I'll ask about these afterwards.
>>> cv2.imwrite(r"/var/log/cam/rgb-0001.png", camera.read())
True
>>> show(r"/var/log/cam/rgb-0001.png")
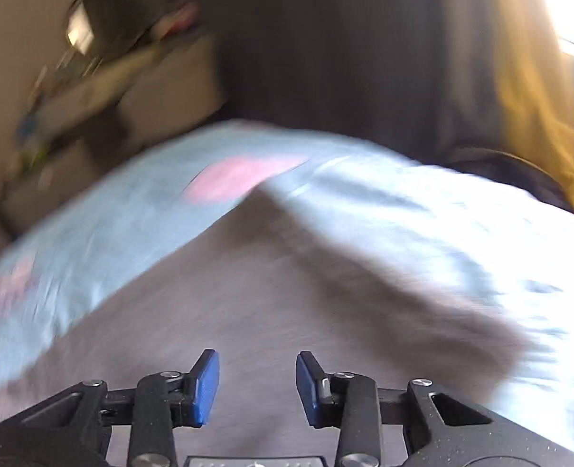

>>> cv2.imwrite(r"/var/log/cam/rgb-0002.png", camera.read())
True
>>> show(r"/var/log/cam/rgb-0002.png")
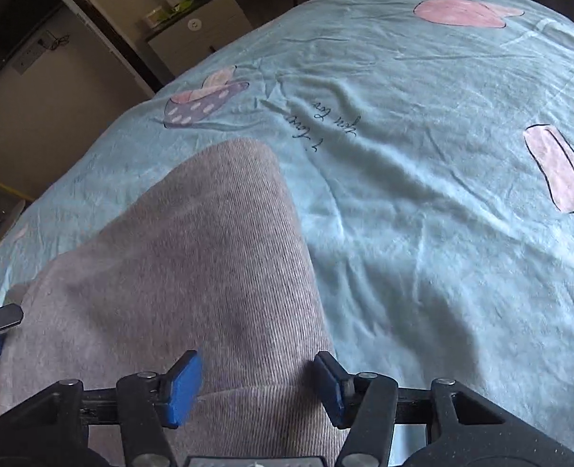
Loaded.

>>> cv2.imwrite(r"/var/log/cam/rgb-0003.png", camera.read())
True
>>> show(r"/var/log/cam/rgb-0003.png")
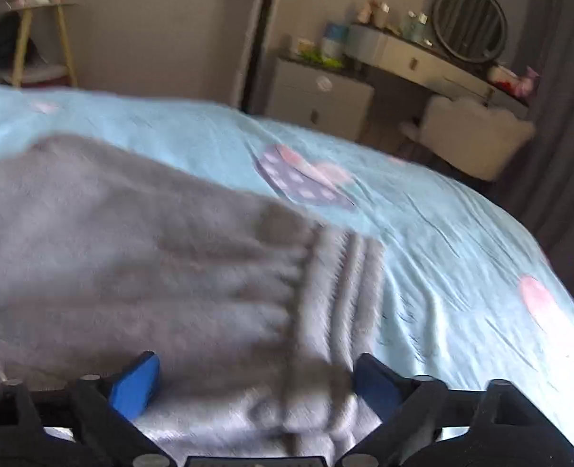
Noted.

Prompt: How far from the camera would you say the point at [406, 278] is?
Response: 13 inches

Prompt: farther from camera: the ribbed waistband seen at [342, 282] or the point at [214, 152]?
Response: The point at [214, 152]

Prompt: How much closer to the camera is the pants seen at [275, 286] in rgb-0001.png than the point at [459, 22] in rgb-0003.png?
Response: 46 inches

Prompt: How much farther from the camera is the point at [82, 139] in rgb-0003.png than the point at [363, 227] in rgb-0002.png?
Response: 2 inches

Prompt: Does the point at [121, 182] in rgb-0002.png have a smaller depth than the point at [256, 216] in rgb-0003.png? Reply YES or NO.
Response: NO

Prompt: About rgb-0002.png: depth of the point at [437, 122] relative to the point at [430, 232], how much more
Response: 2 inches

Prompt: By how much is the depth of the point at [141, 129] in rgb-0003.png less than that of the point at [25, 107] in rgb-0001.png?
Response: 33 inches

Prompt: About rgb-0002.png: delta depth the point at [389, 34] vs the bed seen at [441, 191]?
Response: 6 inches

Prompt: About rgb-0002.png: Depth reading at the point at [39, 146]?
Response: 64 inches

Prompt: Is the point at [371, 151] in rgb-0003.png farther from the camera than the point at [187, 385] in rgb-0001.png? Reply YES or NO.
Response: YES

